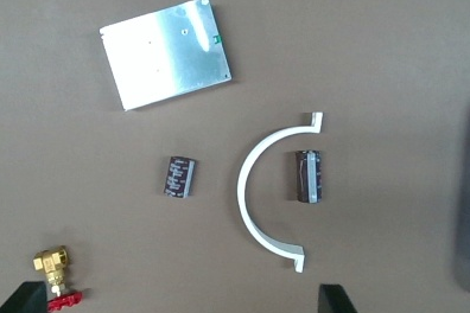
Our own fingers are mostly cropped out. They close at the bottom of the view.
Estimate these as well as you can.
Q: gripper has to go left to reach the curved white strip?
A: No.
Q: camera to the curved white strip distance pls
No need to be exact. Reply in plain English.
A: Roughly 57 cm from the viewpoint.
